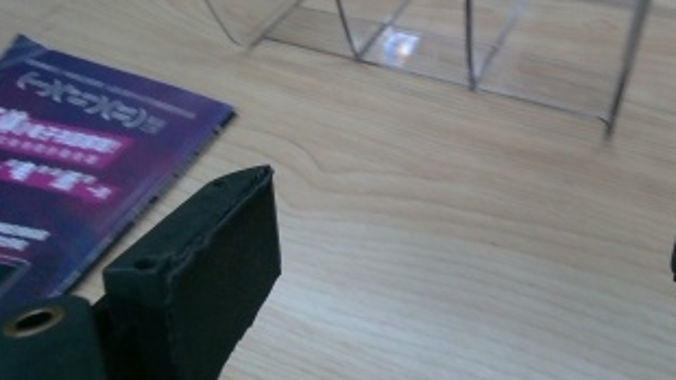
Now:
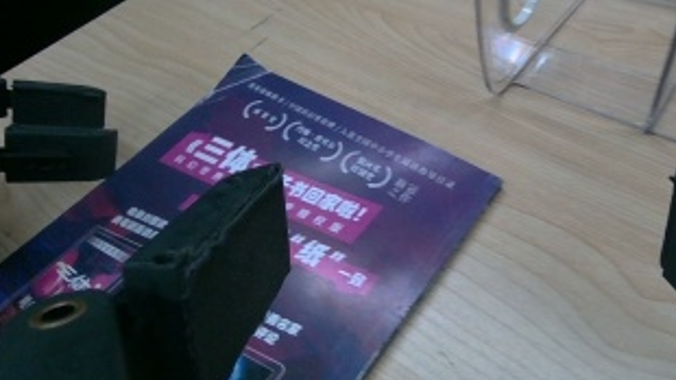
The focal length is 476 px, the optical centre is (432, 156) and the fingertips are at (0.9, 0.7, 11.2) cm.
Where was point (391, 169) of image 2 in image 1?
[145, 111]
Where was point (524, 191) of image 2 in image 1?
[254, 114]
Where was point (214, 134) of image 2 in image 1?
out of view
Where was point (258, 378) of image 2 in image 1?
[5, 275]
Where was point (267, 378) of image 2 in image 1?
[13, 274]
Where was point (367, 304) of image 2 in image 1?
[108, 209]
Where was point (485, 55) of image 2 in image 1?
[215, 11]
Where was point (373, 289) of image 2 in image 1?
[115, 198]
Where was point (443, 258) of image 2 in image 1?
[177, 169]
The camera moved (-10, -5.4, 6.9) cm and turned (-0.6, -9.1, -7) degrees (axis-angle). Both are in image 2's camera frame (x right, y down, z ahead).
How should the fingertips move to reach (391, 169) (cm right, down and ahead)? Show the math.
Same point in image 1: (145, 111)
Lens distortion: small
Without the rotation = (145, 111) rotated by (0.6, 9.1, 7) degrees = (246, 82)
Parallax in x = 246 - 391 = -145 px
Pixels from centre = 246 - 432 = -186 px
Depth = (focal length * move right - pixels from centre * move ahead) / parallax = (476 * (-10) - (-186) * 6.9) / (-145) = (-4760 - (-1283.4)) / (-145) = -3476.6 / (-145) = 24.0 cm
Right of the camera = (x - centre x) * depth / focal length = (391 - 432) * 24.0 / 476 = -2.1 cm
Down from the camera = (y - centre y) * depth / focal length = (169 - 156) * 24.0 / 476 = 0.7 cm
From the fingertips = (right, down, depth) - fingertips = (-2.1, 0.7, 24.0) - (0.9, 0.7, 11.2) = (-3.0, 0.0, 12.8) cm
If I closed now, would that point be between the fingertips? no
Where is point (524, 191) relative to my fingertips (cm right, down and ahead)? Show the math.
Same point in image 1: (254, 114)
Lens distortion: small
Without the rotation = (254, 114) rotated by (0.6, 9.1, 7) degrees = (342, 95)
Parallax in x = 342 - 524 = -182 px
Pixels from centre = 342 - 432 = -90 px
Depth = (focal length * move right - pixels from centre * move ahead) / parallax = (476 * (-10) - (-90) * 6.9) / (-182) = (-4760 - (-621)) / (-182) = -4139 / (-182) = 22.7 cm
Right of the camera = (x - centre x) * depth / focal length = (524 - 432) * 22.7 / 476 = 4.4 cm
Down from the camera = (y - centre y) * depth / focal length = (191 - 156) * 22.7 / 476 = 1.7 cm
From the fingertips = (right, down, depth) - fingertips = (4.4, 1.7, 22.7) - (0.9, 0.7, 11.2) = (3.5, 1.0, 11.5) cm
If I closed now, would that point be between the fingertips? no
